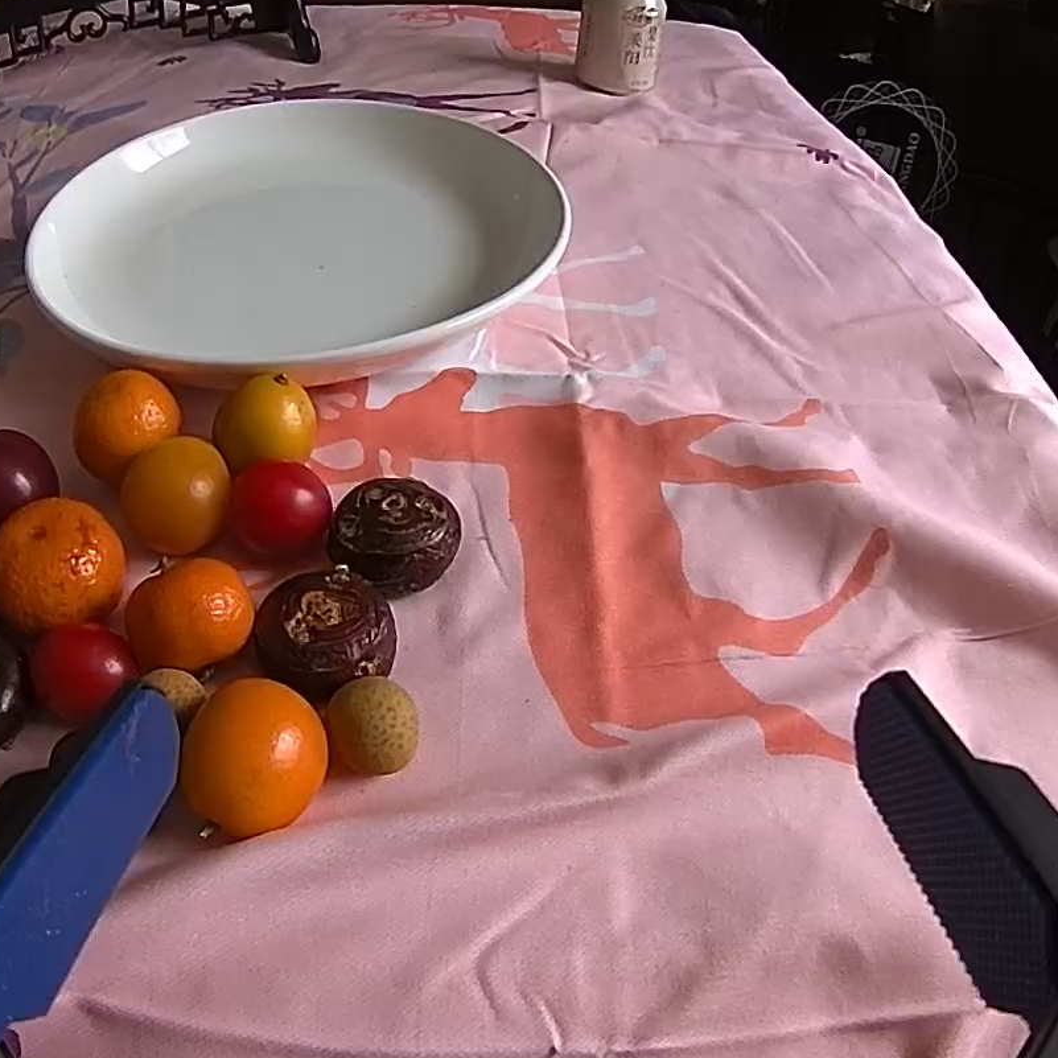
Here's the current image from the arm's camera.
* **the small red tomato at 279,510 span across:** 3.3 centimetres
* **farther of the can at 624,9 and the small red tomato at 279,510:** The can
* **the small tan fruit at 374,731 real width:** 2.4 centimetres
